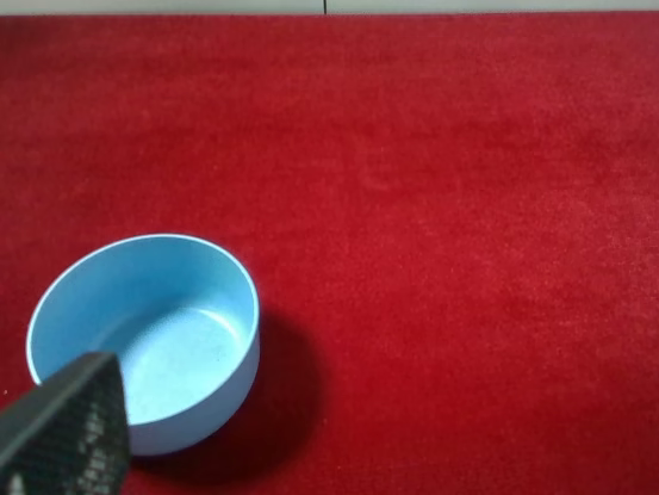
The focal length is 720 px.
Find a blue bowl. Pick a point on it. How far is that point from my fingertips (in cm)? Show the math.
Where the fingertips would meet: pixel (406, 397), depth ≈ 12.0 cm
Blue bowl: pixel (144, 334), depth ≈ 42.5 cm
Ahead = object depth - fingertip depth = 42.5 - 12.0 = 30.5 cm
Right of the fingertips ≈ -14.2 cm
Down from the fingertips ≈ 4.1 cm
Total distance = sqrt(ahead^2 + right^2 + down^2) = sqrt(30.5^2 + (-14.2)^2 + 4.1^2) = 33.9 cm
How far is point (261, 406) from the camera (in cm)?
40.1
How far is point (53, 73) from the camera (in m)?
0.593
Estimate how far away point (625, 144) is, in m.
0.556
